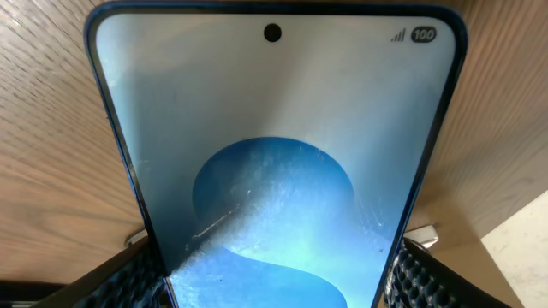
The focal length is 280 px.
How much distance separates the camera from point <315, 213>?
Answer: 7.7 cm
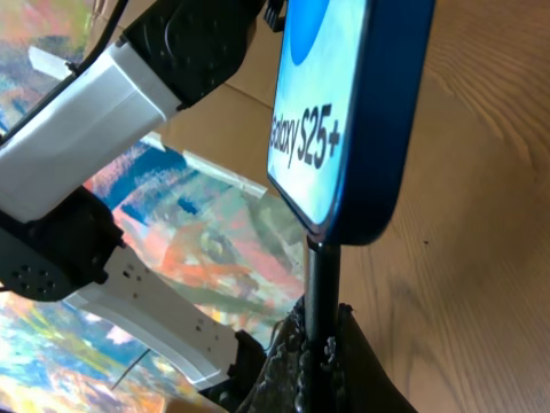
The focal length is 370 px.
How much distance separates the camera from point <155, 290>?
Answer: 41.6 cm
